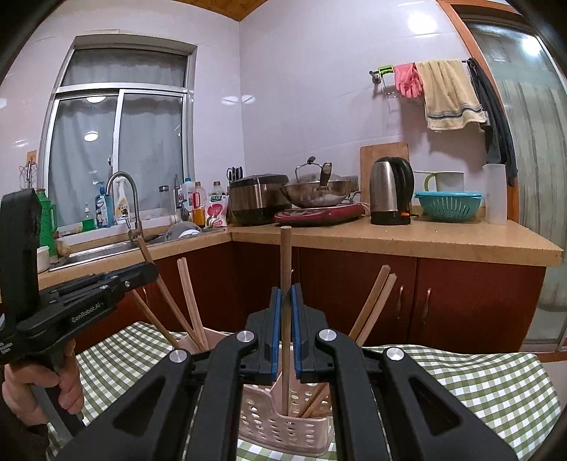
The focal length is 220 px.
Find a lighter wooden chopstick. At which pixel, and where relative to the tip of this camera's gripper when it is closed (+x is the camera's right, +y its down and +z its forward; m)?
(285, 255), offset (-0.001, -0.028, -0.017)

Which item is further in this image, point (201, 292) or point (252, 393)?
point (201, 292)

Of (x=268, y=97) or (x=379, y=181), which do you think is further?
(x=268, y=97)

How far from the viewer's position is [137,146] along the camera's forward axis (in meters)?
1.181

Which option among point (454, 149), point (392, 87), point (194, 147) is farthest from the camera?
point (194, 147)

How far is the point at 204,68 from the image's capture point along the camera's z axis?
1.259m

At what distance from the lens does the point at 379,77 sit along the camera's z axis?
79.7cm

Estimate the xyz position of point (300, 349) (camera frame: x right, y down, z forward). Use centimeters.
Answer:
(0.6, 4.0, 7.2)

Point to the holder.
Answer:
[280, 429]

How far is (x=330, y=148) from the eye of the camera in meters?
1.145

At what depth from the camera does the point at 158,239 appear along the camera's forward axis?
956 millimetres

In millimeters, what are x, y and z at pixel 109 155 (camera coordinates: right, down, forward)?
(-1146, -544, 991)

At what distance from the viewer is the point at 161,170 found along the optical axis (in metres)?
1.338

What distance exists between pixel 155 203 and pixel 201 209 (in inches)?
18.13

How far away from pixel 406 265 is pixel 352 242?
0.512ft

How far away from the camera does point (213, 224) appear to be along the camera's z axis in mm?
1140

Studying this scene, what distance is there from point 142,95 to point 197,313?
69.54 inches

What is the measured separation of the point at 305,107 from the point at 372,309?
1350 millimetres

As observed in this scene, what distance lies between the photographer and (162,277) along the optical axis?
0.695 meters
